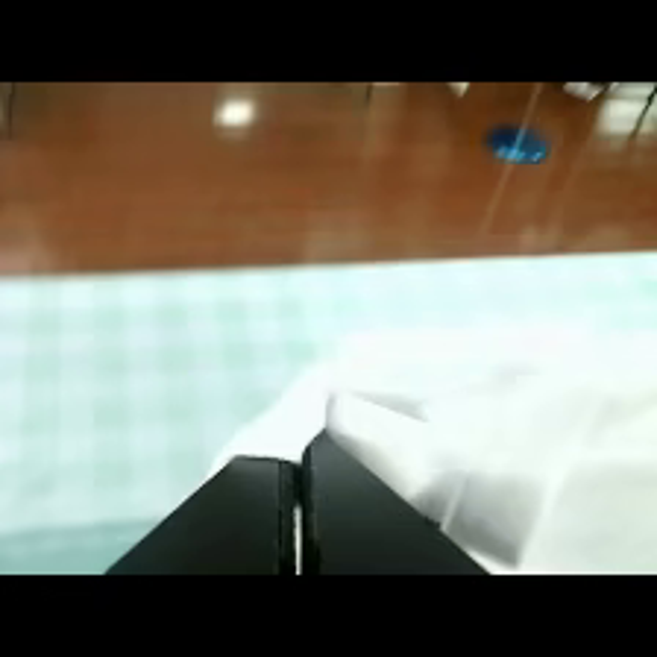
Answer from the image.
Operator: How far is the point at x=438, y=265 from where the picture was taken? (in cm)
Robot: It's 101.9 cm away.
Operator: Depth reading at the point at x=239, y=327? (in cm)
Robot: Approximately 89.5 cm.
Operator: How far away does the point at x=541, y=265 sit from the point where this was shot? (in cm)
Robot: 104.5 cm.
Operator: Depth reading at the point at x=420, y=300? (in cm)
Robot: 96.5 cm or so.
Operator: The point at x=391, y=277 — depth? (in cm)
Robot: The point at x=391, y=277 sits about 99.1 cm away.
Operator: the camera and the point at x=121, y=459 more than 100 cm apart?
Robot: no
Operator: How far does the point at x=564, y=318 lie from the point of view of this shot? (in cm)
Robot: Roughly 97.3 cm from the viewpoint.
